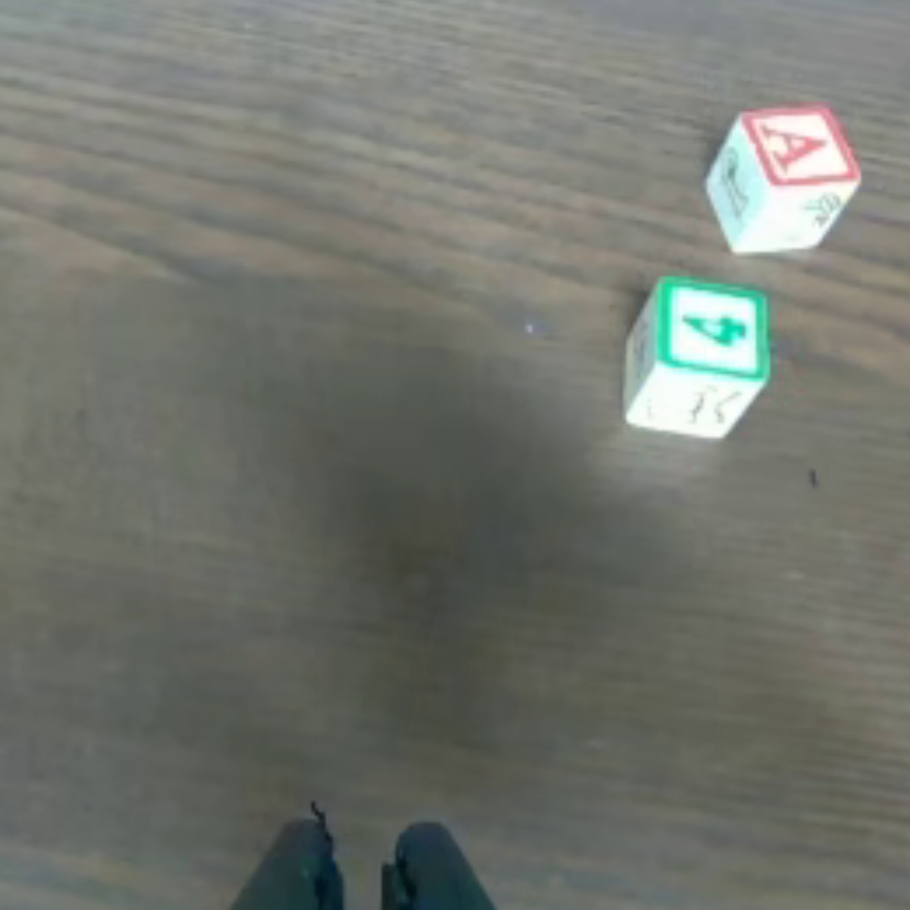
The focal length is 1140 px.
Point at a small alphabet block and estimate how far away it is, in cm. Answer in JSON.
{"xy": [782, 176], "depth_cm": 32.6}
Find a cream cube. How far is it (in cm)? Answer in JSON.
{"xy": [694, 358], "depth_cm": 29.5}
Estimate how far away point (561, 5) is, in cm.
39.5
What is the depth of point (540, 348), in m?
0.33
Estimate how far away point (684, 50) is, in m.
0.39
